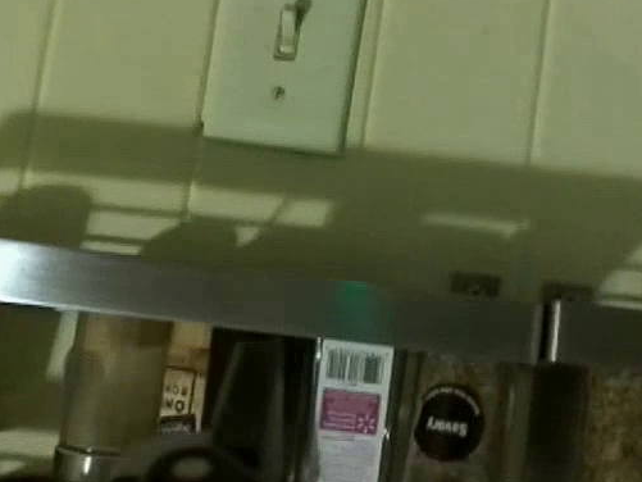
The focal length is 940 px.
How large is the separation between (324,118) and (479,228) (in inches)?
3.65

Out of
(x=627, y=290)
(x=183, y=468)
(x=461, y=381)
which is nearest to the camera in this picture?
(x=183, y=468)

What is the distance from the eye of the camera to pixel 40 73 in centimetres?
47.5

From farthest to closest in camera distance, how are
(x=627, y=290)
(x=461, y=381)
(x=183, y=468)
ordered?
1. (x=627, y=290)
2. (x=461, y=381)
3. (x=183, y=468)

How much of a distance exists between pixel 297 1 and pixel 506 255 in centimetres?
16.2

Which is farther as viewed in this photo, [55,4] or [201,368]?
[55,4]

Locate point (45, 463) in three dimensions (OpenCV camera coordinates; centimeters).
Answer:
(-13.1, 10.7, 45.1)

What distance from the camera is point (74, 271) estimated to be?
14.96 inches

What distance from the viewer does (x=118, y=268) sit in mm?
379

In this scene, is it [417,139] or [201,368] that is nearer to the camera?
[201,368]

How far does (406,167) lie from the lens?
459mm

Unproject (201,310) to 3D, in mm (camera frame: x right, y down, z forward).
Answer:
(-47, 28, 375)

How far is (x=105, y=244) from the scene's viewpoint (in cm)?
46.6

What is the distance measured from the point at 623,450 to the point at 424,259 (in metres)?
0.138

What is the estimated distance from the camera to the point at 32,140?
0.472 meters

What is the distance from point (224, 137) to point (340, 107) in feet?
0.192

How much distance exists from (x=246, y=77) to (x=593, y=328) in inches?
8.28

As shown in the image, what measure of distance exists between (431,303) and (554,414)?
0.107 m

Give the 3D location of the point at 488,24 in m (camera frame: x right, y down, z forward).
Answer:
(0.083, -0.106, 0.465)

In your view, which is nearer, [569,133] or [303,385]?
[303,385]

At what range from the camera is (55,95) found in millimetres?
474

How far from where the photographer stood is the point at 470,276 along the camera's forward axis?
17.73 inches

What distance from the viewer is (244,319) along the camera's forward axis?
1.227 ft
